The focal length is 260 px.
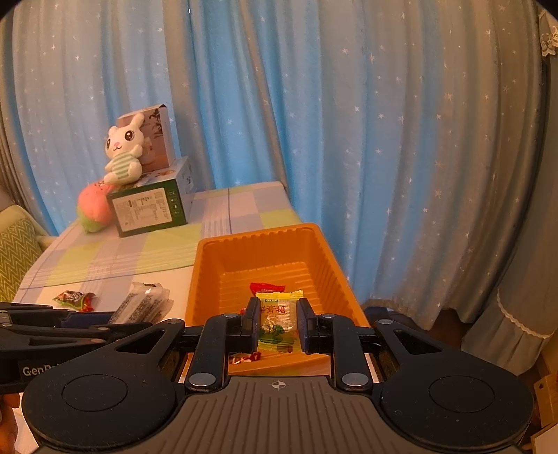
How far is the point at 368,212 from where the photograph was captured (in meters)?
0.929

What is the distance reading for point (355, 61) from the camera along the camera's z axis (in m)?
0.621

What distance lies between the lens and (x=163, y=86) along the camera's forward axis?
0.743 m

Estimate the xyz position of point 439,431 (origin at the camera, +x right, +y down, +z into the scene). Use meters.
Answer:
(0.033, 0.038, 0.035)

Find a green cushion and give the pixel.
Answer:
(16,251)

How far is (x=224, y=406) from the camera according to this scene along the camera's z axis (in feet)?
0.157

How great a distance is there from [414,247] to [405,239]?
62 millimetres

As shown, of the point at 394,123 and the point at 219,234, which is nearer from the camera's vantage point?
the point at 219,234

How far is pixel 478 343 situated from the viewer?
0.853 m

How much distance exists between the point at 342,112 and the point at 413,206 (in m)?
0.448

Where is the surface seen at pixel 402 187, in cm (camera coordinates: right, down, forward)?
(45.5, -19.7, 86.8)

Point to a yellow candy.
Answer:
[278, 323]

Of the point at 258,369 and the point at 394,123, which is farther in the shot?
the point at 394,123

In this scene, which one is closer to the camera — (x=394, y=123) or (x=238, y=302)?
(x=238, y=302)

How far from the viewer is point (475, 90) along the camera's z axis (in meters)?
0.558

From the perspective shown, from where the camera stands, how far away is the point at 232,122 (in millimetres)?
833

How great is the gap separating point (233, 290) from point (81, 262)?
439 mm

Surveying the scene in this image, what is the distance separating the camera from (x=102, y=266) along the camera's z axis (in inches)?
19.90

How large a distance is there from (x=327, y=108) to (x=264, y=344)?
80.4 centimetres
